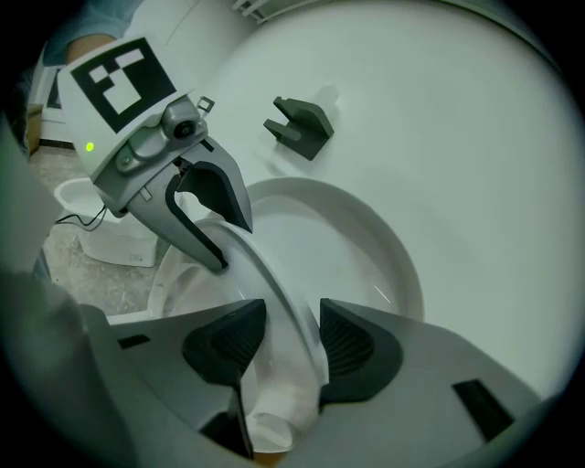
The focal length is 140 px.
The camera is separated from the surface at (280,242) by 191 millimeters.
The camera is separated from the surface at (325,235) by 162 millimeters.
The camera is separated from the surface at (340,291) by 141 millimeters.
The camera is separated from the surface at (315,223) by 170 millimeters.
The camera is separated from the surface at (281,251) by 188 millimeters.
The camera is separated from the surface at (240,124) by 540 millimeters.
